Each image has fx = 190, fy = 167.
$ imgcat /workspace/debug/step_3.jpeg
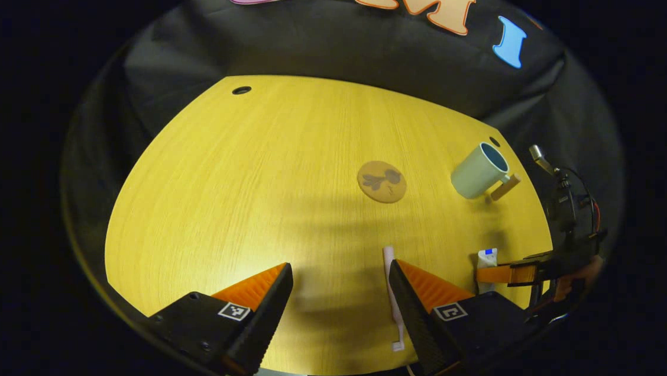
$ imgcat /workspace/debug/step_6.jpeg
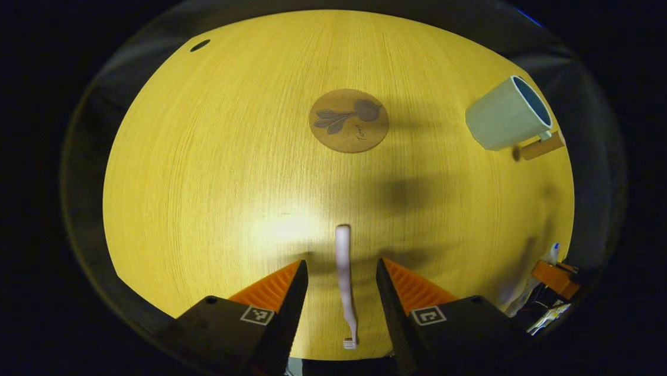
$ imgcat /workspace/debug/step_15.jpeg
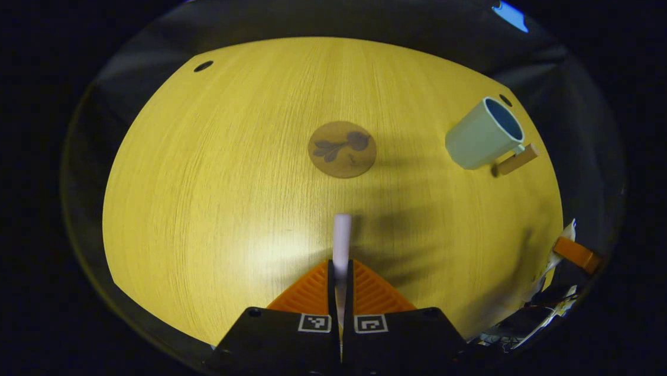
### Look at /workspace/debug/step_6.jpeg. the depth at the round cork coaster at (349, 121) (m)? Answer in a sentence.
The camera's distance to the round cork coaster at (349, 121) comes out to 0.173 m.

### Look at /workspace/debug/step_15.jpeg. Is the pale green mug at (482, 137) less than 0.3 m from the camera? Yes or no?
Yes.

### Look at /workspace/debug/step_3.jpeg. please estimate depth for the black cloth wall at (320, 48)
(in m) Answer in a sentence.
Measured from the camera, the black cloth wall at (320, 48) is 0.408 m away.

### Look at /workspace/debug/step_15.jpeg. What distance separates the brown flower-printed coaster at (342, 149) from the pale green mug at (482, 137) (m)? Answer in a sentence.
Measured in 3D, the distance from the brown flower-printed coaster at (342, 149) to the pale green mug at (482, 137) is 0.164 m.

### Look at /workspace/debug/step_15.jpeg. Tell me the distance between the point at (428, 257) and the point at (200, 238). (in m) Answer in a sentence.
The real-world distance between the point at (428, 257) and the point at (200, 238) is approximately 0.244 m.

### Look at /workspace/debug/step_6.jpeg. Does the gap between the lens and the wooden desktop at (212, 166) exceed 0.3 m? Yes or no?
No.

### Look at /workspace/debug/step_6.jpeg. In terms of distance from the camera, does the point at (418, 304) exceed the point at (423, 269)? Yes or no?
No.

